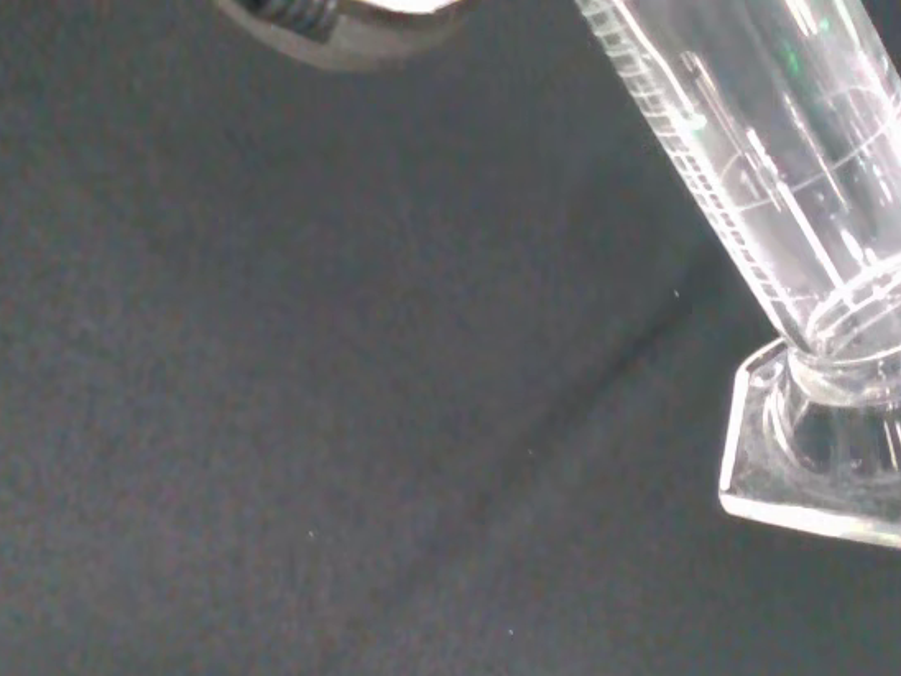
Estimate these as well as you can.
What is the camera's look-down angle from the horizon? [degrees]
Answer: Approx. 71°
